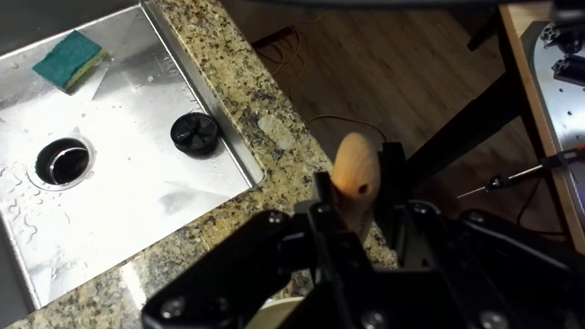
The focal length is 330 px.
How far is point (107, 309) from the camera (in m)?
0.389
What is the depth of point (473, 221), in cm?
12.4
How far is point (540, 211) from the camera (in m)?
1.382
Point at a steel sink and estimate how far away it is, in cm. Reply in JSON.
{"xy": [128, 183], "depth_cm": 60.3}
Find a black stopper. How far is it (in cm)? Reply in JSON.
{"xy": [194, 133], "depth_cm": 61.5}
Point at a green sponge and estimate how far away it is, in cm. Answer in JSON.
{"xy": [70, 60], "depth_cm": 64.4}
